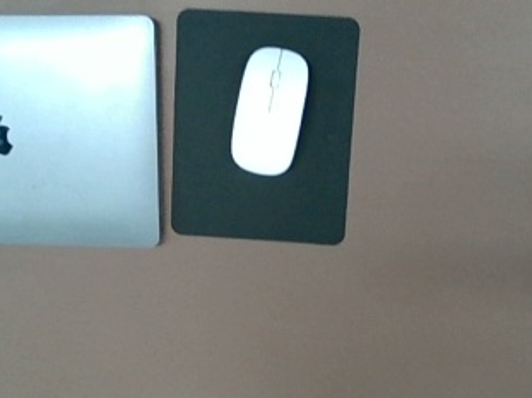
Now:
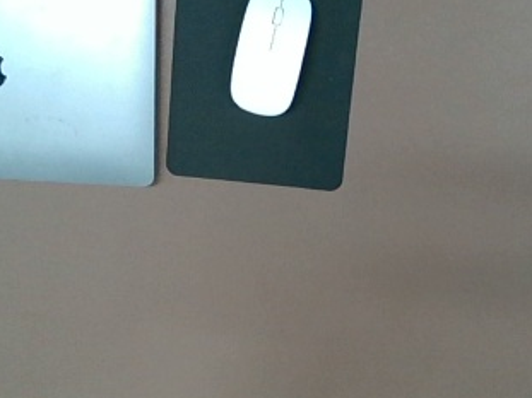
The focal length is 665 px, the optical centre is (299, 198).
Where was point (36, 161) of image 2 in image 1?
[44, 226]
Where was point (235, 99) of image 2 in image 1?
[236, 160]
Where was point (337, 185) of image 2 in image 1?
[340, 239]
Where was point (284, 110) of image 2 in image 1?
[285, 169]
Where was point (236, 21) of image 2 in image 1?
[235, 84]
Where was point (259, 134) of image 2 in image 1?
[260, 192]
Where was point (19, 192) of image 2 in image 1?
[28, 256]
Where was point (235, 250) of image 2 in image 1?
[241, 306]
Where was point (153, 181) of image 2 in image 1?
[158, 242]
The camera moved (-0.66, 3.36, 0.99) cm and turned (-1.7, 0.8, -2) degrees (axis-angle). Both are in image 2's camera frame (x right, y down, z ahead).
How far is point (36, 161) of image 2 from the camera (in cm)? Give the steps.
Same point in image 1: (44, 226)
Lens distortion: small
Without the rotation = (44, 226) rotated by (1.7, -0.8, 2) degrees = (33, 197)
Disparity in y = 197 - 161 = 36 px
Pixels from centre = 197 - 198 = -1 px
Depth = (focal length * move down - pixels from centre * move ahead) / disparity = (665 * 3.36 - (-1) * 0.99) / 36 = (2234.4 - (-0.99)) / 36 = 2235.39 / 36 = 62.1 cm
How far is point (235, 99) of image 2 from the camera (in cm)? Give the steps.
Same point in image 1: (236, 160)
Lens distortion: small
Without the rotation = (236, 160) rotated by (1.7, -0.8, 2) degrees = (228, 138)
Disparity in y = 138 - 99 = 39 px
Pixels from centre = 138 - 198 = -60 px
Depth = (focal length * move down - pixels from centre * move ahead) / disparity = (665 * 3.36 - (-60) * 0.99) / 39 = (2234.4 - (-59.4)) / 39 = 2293.8 / 39 = 58.8 cm
